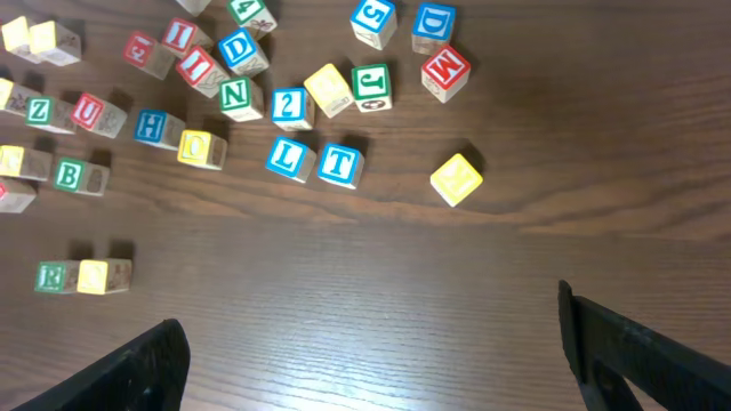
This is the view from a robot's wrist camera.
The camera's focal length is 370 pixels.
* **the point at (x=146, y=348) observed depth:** 8 cm.
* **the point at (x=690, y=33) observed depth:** 30 cm.
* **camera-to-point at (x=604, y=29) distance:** 31 cm.
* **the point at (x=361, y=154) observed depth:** 34 cm.
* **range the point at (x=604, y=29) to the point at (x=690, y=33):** 6 cm.
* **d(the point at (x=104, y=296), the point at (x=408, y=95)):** 36 cm.
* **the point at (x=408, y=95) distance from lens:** 34 cm.
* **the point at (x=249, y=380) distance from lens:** 33 cm.
